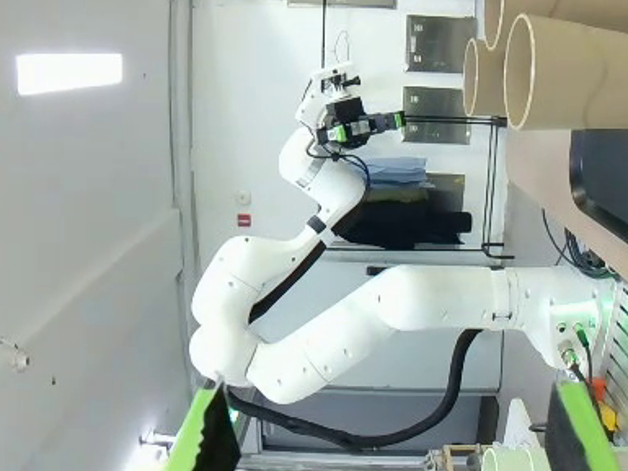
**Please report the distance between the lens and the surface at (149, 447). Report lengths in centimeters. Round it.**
The depth is 395 cm.

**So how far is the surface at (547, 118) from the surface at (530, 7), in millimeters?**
Estimated: 129 mm.

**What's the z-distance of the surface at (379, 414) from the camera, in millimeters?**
Roughly 4864 mm from the viewpoint.

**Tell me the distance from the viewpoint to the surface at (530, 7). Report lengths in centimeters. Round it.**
Roughly 45 cm.

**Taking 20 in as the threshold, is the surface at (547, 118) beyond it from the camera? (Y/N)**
N.

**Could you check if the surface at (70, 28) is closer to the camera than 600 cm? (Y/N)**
Y.

